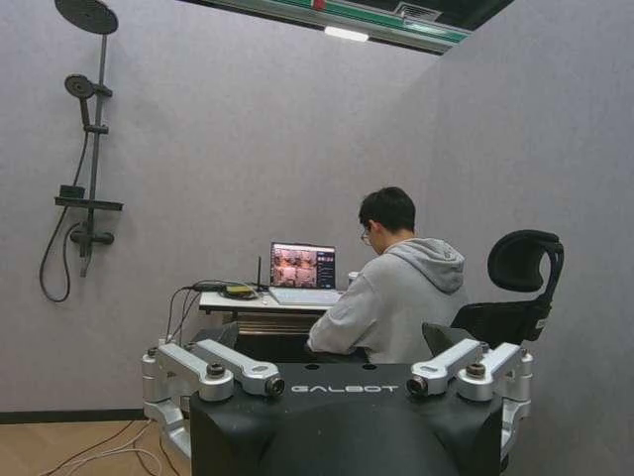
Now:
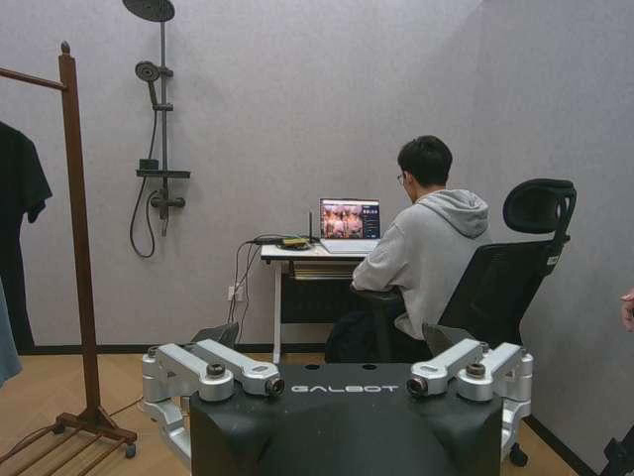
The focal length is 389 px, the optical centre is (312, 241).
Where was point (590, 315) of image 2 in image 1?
[566, 383]
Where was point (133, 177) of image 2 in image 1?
[51, 205]
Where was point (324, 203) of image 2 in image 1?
[275, 248]
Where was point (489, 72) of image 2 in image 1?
[448, 124]
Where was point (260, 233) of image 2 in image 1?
[200, 278]
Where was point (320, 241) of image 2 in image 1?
[269, 290]
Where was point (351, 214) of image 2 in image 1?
[304, 261]
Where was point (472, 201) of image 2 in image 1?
[447, 252]
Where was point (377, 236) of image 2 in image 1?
[333, 286]
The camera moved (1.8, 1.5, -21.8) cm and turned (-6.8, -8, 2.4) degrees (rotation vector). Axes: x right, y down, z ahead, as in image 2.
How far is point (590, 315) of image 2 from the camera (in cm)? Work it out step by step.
Match in image 1: (566, 383)
Lens distortion: small
Without the rotation = (566, 383) rotated by (6.8, 8, -2.4) degrees = (646, 332)
Shift in x = 646 - 590 = 56 px
Pixels from centre = 646 - 312 = 334 px
Depth = (focal length * move right - pixels from centre * move ahead) / shift = (389 * 1.8 - 334 * (-21.8)) / 56 = (700.2 - (-7281.2)) / 56 = 7981.4 / 56 = 142.5 cm
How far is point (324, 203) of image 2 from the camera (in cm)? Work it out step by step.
Match in image 1: (275, 248)
Lens distortion: small
Without the rotation = (275, 248) rotated by (6.8, 8, -2.4) degrees = (329, 202)
Shift in x = 329 - 324 = 5 px, too small to triangulate
Estimated depth ~ 214.9 cm
